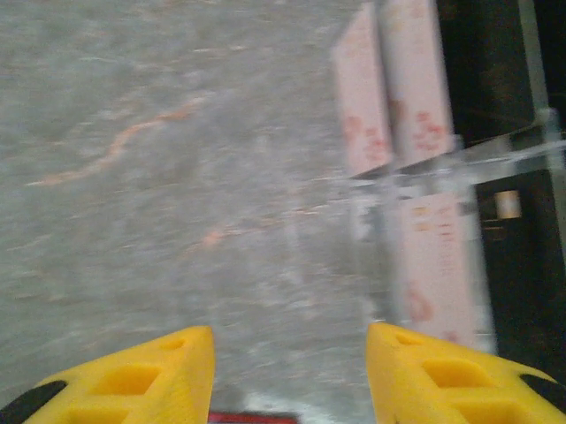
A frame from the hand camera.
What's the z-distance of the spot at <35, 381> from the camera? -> roughly 30.1 centimetres
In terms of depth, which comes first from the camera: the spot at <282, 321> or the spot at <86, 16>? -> the spot at <282, 321>
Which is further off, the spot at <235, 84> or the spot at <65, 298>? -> the spot at <65, 298>
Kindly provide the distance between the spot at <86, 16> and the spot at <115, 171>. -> roughly 13.7 centimetres
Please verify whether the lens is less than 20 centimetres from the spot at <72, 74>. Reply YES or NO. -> NO
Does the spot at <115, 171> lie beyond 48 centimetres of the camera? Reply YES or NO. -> NO
